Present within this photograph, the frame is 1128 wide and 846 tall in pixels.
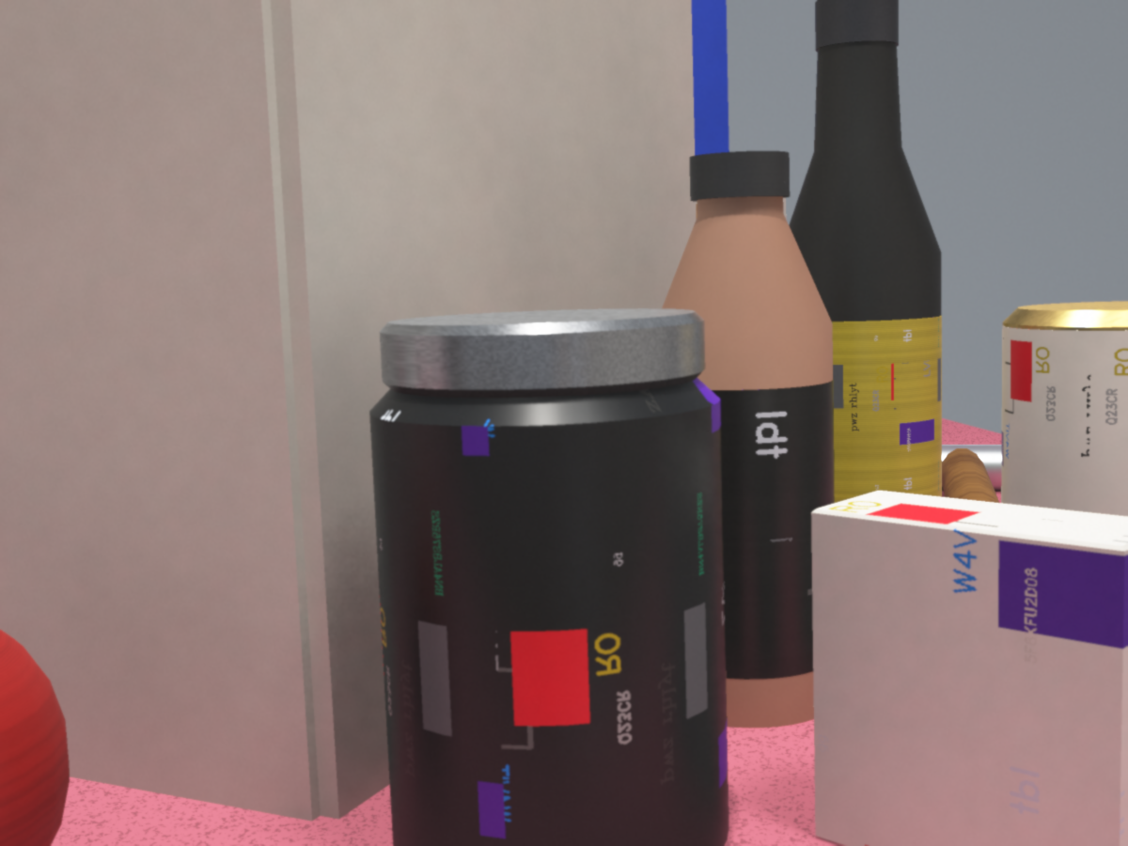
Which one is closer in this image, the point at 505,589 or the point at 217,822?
the point at 505,589

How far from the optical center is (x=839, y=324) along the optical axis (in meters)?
0.464

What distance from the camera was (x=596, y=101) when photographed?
47.1 cm

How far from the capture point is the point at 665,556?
0.271 m

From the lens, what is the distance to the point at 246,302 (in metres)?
0.321

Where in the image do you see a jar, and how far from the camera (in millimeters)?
(552, 580), 263 millimeters

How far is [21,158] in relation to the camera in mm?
347

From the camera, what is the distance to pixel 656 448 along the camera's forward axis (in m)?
0.267

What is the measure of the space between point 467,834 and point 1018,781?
0.384 ft

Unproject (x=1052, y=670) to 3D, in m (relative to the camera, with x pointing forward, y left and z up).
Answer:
(0.267, -0.100, -0.051)

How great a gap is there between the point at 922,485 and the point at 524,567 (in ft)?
0.829

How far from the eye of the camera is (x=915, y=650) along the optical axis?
289 millimetres

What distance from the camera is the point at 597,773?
26.9 cm

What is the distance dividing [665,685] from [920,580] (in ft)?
0.203

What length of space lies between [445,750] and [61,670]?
0.480ft

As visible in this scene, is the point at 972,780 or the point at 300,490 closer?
the point at 972,780

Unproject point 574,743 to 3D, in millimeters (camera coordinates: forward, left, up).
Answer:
(267, -2, -66)

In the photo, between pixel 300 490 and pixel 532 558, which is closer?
pixel 532 558
